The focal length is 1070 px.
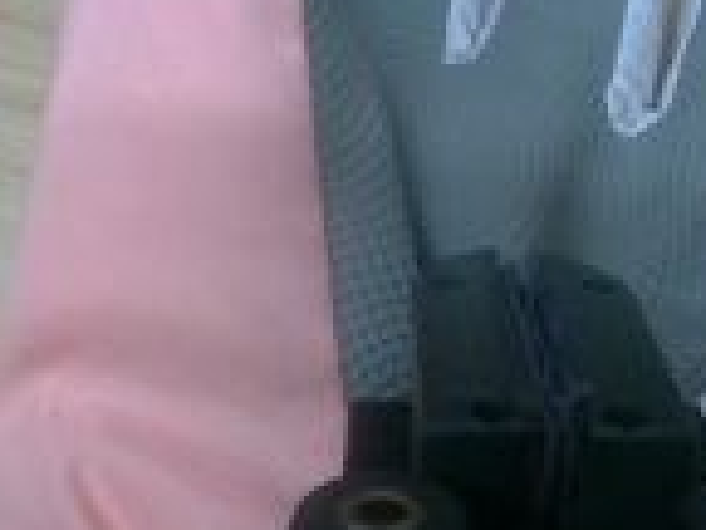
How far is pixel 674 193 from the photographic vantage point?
13.4cm

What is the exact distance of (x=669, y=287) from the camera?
126 mm

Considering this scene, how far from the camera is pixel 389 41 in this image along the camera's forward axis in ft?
0.545

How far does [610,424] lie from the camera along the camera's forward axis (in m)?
0.079

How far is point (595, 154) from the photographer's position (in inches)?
5.74

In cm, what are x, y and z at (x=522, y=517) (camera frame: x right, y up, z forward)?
(1.3, -1.9, 8.0)

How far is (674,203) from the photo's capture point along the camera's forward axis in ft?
0.438

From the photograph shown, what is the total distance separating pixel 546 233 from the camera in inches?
5.62

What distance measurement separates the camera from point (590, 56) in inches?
6.17

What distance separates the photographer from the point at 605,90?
0.500ft
